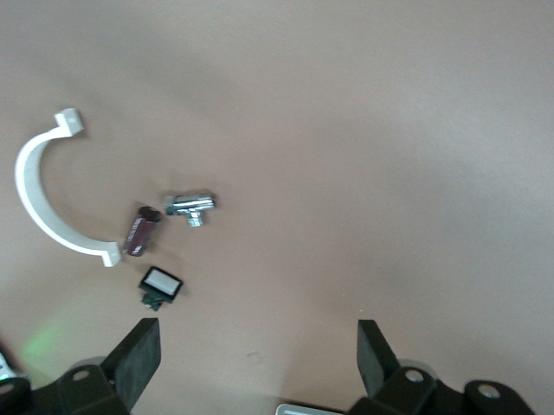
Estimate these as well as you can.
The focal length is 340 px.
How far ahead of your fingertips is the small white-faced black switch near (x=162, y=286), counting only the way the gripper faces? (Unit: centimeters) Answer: About 27.3 cm along the axis.
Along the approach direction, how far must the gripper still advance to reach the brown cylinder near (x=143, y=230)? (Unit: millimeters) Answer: The brown cylinder near (x=143, y=230) is 243 mm ahead.
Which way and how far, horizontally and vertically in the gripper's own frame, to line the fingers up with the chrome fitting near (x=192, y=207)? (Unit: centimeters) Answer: The alignment correction needed for the chrome fitting near (x=192, y=207) in the gripper's own frame is 9.2 cm left and 4.7 cm up.
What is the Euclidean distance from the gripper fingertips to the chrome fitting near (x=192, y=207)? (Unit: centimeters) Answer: Looks like 25.6 cm.
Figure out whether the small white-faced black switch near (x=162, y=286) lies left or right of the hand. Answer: Left.
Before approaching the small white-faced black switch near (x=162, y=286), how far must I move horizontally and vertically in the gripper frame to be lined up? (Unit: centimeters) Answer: It's 14.5 cm left and 6.2 cm down in the gripper's frame.
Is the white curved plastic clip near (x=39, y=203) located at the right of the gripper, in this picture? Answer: no
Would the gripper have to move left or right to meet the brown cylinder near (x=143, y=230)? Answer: That's left.
